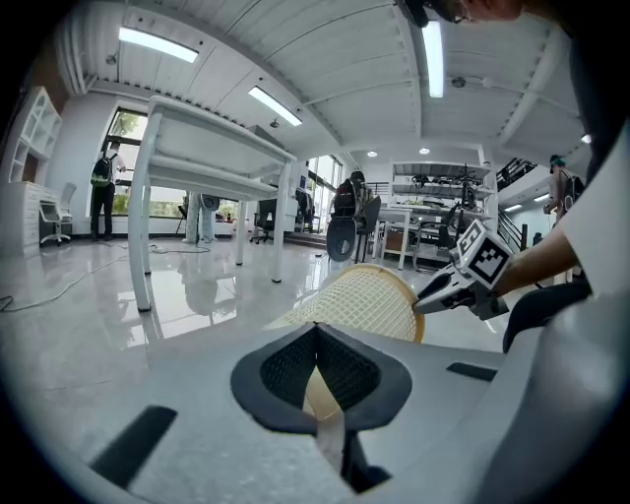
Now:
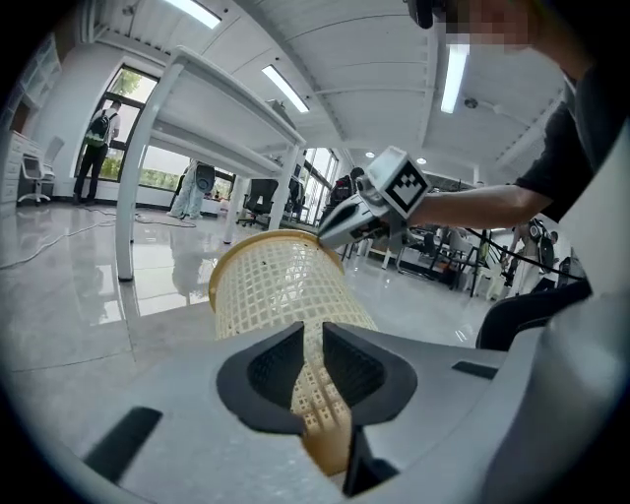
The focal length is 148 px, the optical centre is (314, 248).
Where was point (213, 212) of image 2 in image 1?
[227, 233]
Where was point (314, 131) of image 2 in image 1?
[311, 141]
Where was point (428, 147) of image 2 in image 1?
[427, 136]
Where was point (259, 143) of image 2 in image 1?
[253, 167]
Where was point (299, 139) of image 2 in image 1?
[289, 157]
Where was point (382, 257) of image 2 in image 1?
[398, 256]
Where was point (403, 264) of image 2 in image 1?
[420, 261]
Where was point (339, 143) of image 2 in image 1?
[338, 148]
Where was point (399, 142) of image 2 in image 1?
[397, 136]
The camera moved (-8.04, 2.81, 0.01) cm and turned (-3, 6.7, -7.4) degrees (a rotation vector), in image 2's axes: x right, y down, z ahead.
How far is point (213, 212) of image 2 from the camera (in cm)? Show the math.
Match in image 1: (227, 233)
Lens distortion: too large to triangulate
Depth by eye ≈ 300.2 cm
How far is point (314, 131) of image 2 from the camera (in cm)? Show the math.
Match in image 1: (311, 141)
Lens distortion: too large to triangulate
Depth by eye ≈ 352.4 cm
